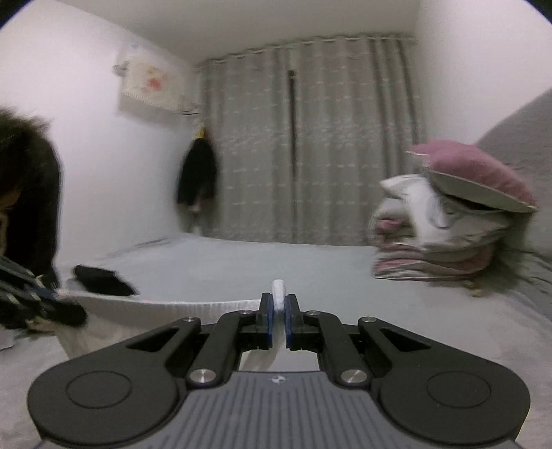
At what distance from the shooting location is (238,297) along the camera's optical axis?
713 millimetres

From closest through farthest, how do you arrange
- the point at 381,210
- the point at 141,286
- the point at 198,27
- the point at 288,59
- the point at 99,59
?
the point at 141,286
the point at 381,210
the point at 99,59
the point at 198,27
the point at 288,59

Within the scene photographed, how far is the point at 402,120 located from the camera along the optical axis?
208.2 centimetres

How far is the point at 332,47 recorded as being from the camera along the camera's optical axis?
2189 millimetres

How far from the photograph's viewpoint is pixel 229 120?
2692 mm

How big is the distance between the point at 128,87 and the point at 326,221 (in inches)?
91.10

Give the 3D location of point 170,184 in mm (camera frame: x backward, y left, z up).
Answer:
(-2632, 1184, 601)

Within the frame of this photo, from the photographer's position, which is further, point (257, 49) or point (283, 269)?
point (257, 49)

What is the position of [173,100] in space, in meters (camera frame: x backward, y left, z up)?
(-2.348, 1.140, 1.515)

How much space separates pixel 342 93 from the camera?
2.256 m

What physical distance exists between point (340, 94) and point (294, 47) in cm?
84.2

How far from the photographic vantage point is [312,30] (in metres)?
2.138

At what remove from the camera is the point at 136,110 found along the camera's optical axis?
6.542ft

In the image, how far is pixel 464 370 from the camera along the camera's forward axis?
0.158 feet

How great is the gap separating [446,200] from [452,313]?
39.4 cm

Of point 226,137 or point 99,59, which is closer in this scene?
point 99,59

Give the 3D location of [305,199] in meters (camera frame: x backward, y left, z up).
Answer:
(-2.532, -0.270, 0.393)

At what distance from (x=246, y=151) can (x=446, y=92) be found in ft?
6.859

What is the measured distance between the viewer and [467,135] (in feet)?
4.233

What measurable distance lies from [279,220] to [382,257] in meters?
1.812

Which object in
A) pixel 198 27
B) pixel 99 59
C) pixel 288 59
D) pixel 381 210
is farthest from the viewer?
pixel 288 59

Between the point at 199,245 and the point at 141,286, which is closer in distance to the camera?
the point at 141,286

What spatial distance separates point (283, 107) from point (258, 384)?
2805mm
